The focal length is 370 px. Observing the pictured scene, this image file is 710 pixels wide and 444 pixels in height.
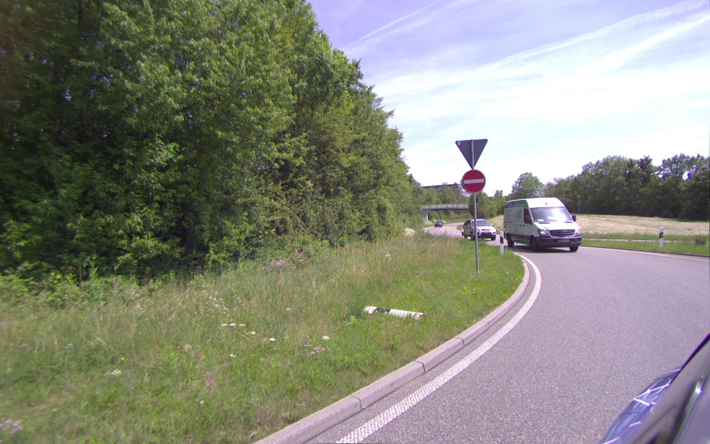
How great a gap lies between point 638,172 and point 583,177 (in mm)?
12039

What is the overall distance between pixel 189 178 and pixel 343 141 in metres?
11.6

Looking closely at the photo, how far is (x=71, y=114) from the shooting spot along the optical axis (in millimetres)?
8898

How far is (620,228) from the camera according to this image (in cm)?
3649

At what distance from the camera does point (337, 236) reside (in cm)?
1848

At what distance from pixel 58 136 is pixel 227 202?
455 centimetres

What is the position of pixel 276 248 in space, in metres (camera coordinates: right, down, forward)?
(-2.96, 1.17, 14.76)

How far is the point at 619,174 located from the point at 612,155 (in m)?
5.10

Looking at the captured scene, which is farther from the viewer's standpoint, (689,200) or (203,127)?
(689,200)

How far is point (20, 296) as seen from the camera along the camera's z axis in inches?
270

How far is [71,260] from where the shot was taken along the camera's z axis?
776 centimetres

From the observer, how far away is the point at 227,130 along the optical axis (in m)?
9.34

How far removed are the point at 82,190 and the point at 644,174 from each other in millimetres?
83111

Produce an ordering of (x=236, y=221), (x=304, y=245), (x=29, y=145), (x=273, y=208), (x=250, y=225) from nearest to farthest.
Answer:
(x=29, y=145)
(x=236, y=221)
(x=250, y=225)
(x=273, y=208)
(x=304, y=245)

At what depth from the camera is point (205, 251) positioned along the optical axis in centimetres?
1054

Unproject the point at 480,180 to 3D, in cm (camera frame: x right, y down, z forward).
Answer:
(338, -92, 949)

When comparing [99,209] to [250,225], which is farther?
[250,225]

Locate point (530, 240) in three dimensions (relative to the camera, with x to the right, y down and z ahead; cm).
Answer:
(889, 108, 1812)

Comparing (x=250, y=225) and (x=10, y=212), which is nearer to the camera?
(x=10, y=212)

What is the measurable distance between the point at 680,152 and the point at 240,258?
76.9 meters

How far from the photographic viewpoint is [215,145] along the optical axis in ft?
33.7

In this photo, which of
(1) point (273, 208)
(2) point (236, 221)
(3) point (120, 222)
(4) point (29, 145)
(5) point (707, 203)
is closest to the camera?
(3) point (120, 222)

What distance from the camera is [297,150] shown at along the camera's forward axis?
16.6 meters
